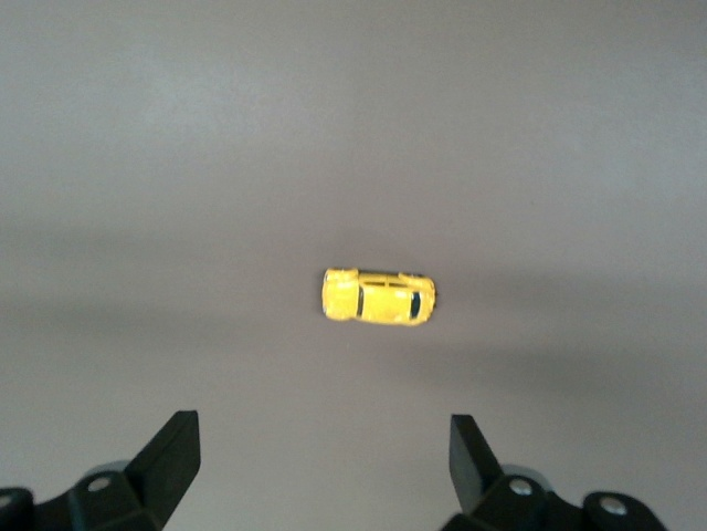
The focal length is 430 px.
Depth-wise, of the spot at pixel 556,425 and the spot at pixel 84,489, the nearer is the spot at pixel 84,489.
From the lens, the spot at pixel 419,21 is about 36.5 cm away.
From where the picture was taken, the spot at pixel 187,361 is about 44.3 cm away.
Measured from the camera, the spot at pixel 399,251 is 40.7 cm away.
Taking depth into account, the spot at pixel 293,103 and the spot at pixel 556,425 are 40.7 cm apart.
The 3D distance between the spot at pixel 84,489 and the spot at pixel 419,21 comes to 39.1 cm.
The estimated depth of the spot at pixel 293,103 from the camera is 38.5 cm.
The spot at pixel 272,210 sits 40.6 cm from the camera.
